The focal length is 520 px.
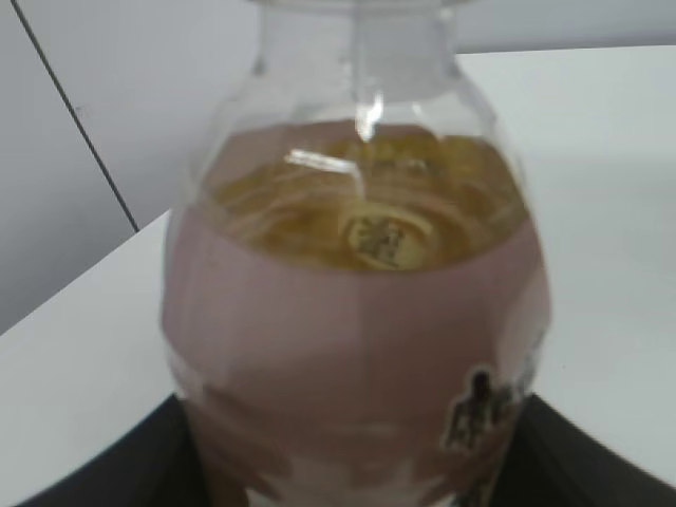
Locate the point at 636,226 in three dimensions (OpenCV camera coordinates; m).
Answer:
(0.185, -0.006, 0.325)

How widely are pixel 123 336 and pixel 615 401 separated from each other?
0.931 feet

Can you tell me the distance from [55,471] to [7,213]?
0.270 m

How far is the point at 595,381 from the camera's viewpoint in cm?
24.4

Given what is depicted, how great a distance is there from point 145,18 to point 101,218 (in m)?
0.200

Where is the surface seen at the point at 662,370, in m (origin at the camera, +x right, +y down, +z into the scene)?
(0.150, 0.062, 0.242)

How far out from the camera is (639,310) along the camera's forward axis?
27.2 cm

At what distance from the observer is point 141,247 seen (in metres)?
0.431

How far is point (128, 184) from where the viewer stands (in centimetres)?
53.5

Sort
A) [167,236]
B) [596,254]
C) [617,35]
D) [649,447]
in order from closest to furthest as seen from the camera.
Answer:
[649,447] < [596,254] < [167,236] < [617,35]

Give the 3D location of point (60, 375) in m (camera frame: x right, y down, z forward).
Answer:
(-0.170, 0.086, 0.322)

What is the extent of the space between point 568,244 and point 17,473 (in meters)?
0.334

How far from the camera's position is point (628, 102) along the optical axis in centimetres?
45.6

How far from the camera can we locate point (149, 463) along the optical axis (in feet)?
0.238

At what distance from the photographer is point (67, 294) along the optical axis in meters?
0.397

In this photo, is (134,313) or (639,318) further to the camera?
(134,313)

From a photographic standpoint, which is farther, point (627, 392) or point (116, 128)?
point (116, 128)

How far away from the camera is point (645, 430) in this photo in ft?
0.723

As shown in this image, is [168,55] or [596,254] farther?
[168,55]

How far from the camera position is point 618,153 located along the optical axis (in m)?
0.396

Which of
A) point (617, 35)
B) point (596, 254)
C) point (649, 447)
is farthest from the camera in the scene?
point (617, 35)

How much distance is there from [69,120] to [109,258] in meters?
0.146

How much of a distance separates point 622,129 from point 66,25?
0.480m
